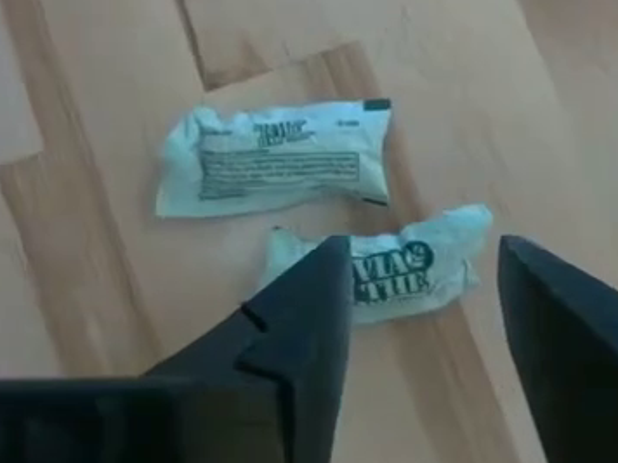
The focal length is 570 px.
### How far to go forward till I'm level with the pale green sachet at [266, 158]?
35 mm

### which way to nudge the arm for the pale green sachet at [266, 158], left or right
left

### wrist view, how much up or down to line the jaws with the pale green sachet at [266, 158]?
up: 9 mm

